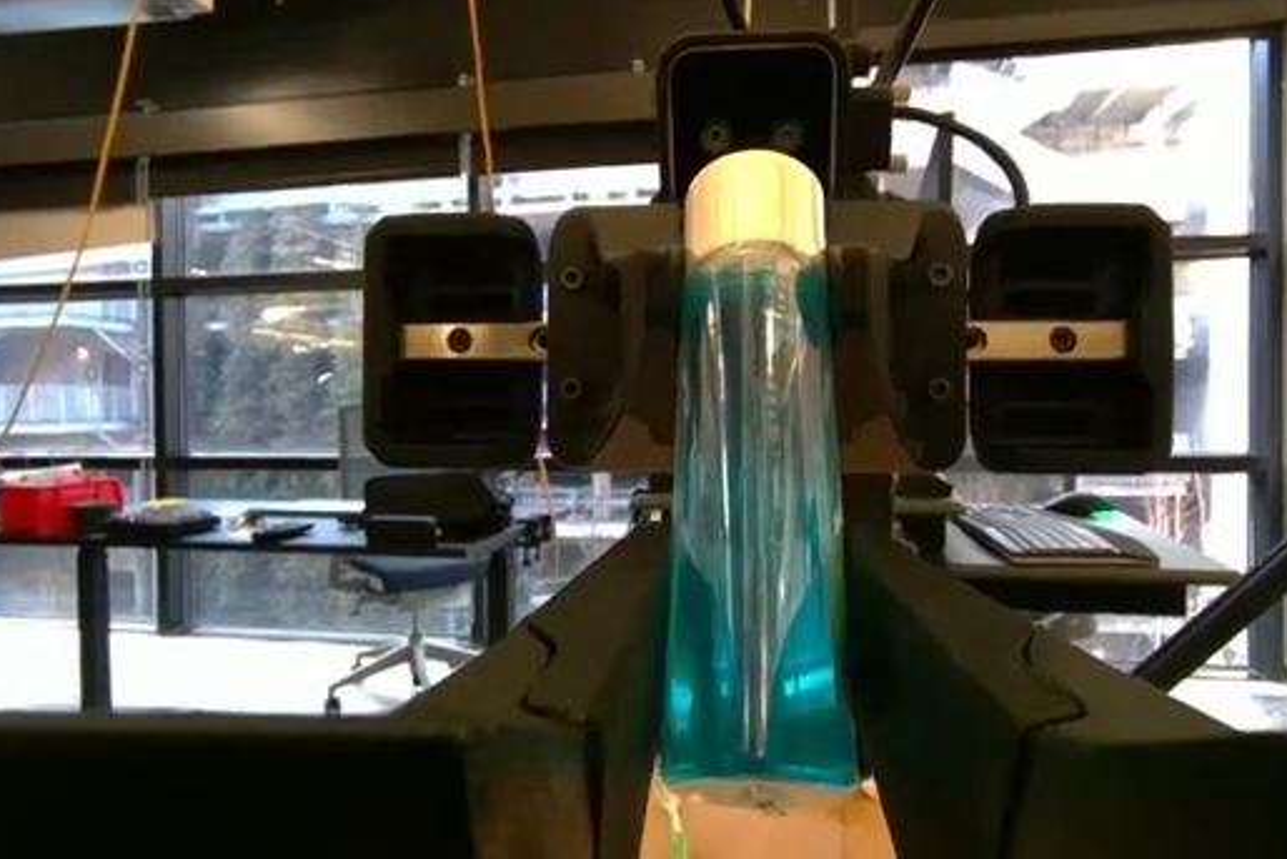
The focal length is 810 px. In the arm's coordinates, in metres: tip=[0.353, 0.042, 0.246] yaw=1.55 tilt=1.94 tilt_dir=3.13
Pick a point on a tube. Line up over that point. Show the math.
Tube: pixel (759, 745)
Where the gripper would land: (750, 557)
Error right in the picture ≈ -0.001 m
Error up in the picture ≈ -0.029 m
Picture right, in the arm's axes = (cos(yaw), sin(yaw)) = (cos(1.55), sin(1.55)) = (0.021, 1.000)
Picture up, in the arm's axes = (-sin(yaw), cos(yaw)) = (-1.000, 0.021)
Move = error right × picture right + error up × picture up = -0.001 × (0.021, 1.000) + (-0.029) × (-1.000, 0.021) = (0.029, -0.002) m
New position = tip + move = (0.353, 0.042) + (0.029, -0.002) = (0.382, 0.040) m
Distance to move = √(0.029² + (-0.002)²) = 0.029 m
Lined up before moving (within 0.02 m)? 0.029 ≥ 0.02, so no
